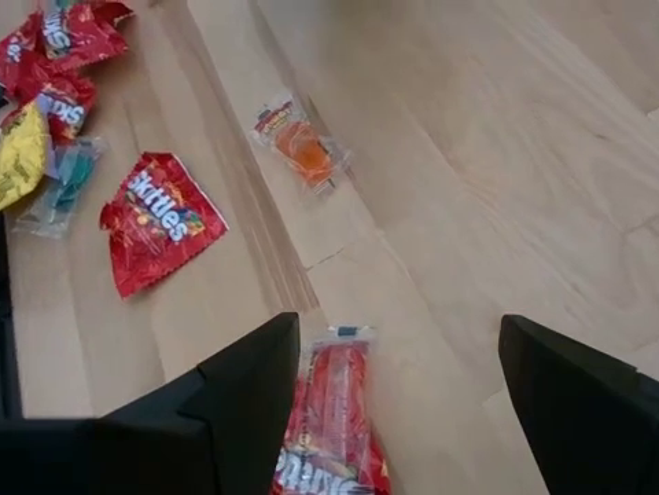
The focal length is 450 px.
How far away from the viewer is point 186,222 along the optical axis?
0.266 meters

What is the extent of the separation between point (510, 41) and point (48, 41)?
322mm

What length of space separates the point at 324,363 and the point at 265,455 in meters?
0.129

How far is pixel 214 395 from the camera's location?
0.214 feet

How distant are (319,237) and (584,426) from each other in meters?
0.181

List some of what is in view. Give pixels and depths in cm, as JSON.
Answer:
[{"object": "red packet", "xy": [328, 414], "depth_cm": 19.3}]

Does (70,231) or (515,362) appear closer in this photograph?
(515,362)

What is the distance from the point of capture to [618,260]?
0.188 m

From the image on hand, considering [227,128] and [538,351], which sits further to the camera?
[227,128]

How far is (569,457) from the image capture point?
0.074 m

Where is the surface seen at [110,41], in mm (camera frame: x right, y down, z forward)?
(-158, -149, 332)

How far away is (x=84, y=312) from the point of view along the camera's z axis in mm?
275

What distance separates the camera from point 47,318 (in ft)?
0.927

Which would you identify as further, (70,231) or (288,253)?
(70,231)

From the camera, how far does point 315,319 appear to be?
8.89 inches

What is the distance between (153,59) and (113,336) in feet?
0.675

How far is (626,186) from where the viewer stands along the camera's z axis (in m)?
0.198

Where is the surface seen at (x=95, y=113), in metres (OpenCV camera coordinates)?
(-0.172, -0.099, 0.338)
